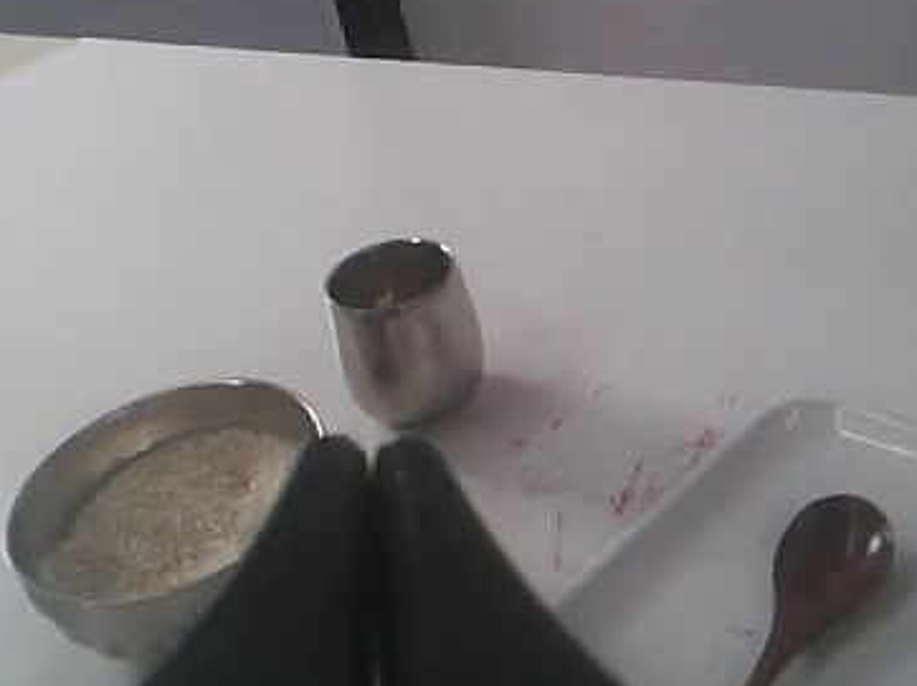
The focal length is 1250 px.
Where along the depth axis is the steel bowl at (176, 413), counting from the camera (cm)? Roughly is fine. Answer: 59 cm
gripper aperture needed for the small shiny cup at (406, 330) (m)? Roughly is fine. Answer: 0.07 m
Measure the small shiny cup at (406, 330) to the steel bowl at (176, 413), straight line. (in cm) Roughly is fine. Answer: 12 cm
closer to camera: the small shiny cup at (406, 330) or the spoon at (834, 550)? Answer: The spoon
